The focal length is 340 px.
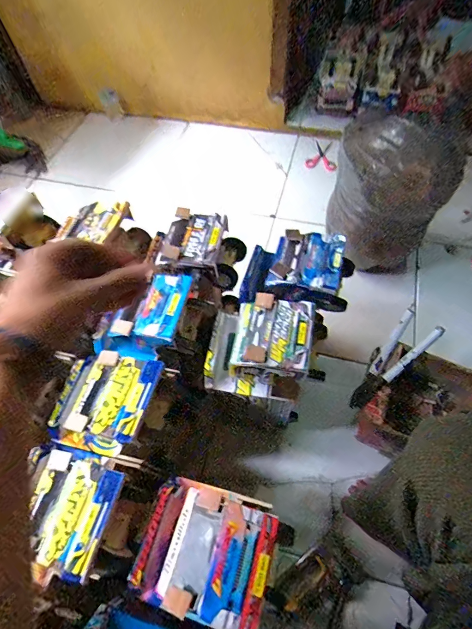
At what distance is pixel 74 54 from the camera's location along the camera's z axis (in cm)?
109.6

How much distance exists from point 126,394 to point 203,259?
0.220m

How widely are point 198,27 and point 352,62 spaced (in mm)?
443

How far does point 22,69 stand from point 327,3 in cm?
94.0

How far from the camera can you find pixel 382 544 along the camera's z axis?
0.583 metres

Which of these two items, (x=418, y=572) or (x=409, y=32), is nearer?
(x=418, y=572)

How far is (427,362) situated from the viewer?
2.006ft

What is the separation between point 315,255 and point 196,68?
92.5cm

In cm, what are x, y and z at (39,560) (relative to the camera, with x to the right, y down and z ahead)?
(-19.3, 24.2, 33.1)

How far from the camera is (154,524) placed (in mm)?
388

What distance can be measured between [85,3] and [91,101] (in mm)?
263

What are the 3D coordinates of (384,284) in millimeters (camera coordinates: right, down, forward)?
(379, -75, 871)

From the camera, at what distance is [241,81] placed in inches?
42.20

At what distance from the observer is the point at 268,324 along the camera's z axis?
0.463 meters

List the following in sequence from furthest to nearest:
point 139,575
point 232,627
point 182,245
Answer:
point 182,245
point 139,575
point 232,627

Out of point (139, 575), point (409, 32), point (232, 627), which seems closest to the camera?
point (232, 627)

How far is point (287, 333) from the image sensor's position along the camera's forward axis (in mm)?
451

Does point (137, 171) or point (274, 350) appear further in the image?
point (137, 171)

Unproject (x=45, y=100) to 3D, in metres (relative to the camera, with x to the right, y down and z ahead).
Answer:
(-0.647, -0.725, 1.203)

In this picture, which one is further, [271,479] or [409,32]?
[409,32]

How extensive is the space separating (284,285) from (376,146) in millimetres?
340

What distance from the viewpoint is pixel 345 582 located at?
577 mm

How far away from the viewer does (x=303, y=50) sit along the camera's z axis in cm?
103.5
